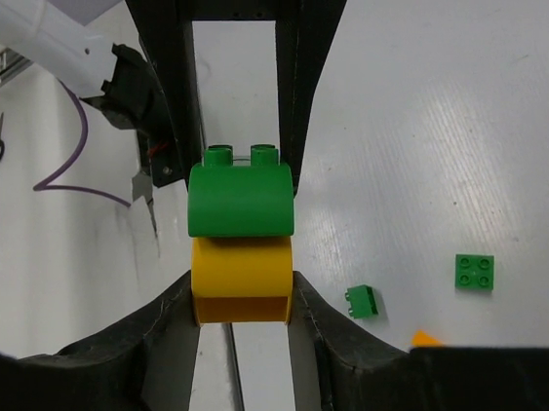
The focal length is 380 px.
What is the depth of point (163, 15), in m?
0.109
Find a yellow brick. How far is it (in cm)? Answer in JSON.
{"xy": [242, 264], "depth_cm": 11.9}
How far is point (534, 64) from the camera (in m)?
0.378
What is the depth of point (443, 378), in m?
0.032
